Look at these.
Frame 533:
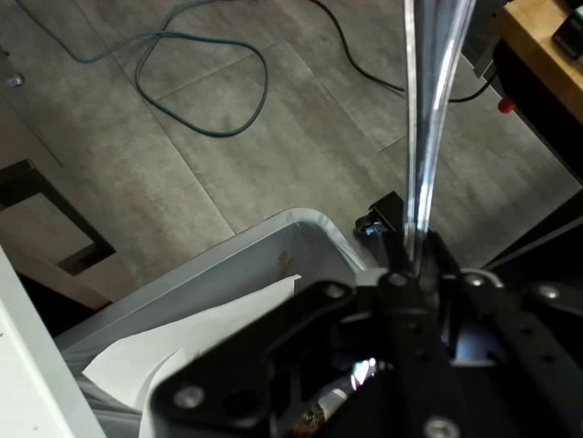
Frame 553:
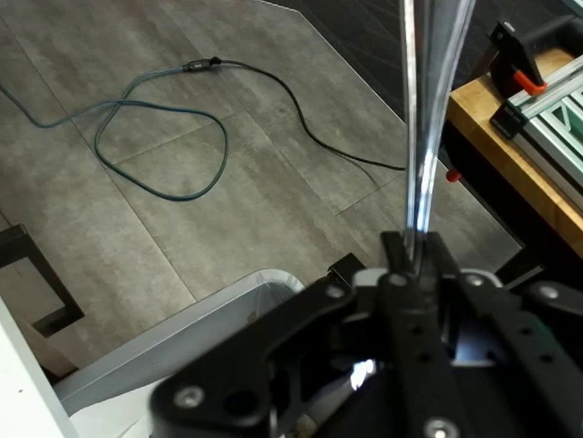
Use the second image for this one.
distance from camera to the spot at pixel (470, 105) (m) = 0.6
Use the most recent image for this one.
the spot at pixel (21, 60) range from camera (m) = 1.4
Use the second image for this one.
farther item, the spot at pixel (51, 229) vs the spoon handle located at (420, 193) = spot at pixel (51, 229)
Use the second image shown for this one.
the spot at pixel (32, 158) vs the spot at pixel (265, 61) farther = spot at pixel (265, 61)
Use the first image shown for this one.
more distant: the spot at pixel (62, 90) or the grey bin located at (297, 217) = spot at pixel (62, 90)
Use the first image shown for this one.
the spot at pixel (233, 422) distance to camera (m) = 0.1
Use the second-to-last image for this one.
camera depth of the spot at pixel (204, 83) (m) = 1.3
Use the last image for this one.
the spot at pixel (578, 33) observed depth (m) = 0.7
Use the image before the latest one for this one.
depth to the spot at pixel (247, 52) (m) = 1.4
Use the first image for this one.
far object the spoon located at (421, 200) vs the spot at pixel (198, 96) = spot at pixel (198, 96)
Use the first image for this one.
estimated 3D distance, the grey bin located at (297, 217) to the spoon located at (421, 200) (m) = 0.4
